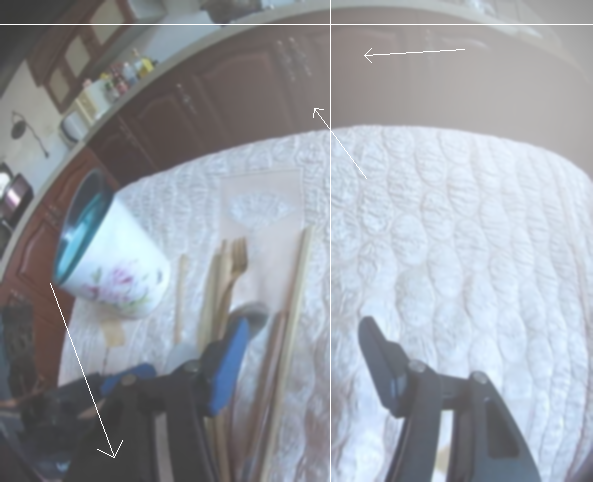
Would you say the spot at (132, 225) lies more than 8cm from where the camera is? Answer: yep
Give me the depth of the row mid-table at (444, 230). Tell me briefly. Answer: About 14.5cm from the camera.
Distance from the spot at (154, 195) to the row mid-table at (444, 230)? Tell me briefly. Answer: I get 34.1cm.
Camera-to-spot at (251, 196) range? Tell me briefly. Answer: Depth: 20.7cm.
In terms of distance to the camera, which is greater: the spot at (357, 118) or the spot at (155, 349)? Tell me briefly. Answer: The spot at (357, 118) is further.
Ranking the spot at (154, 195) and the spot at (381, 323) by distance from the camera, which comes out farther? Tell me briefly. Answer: The spot at (154, 195) is more distant.
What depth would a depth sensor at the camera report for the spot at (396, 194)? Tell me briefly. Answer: The spot at (396, 194) sits about 16.1cm away.
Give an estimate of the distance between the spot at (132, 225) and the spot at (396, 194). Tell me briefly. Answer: About 23.9cm apart.
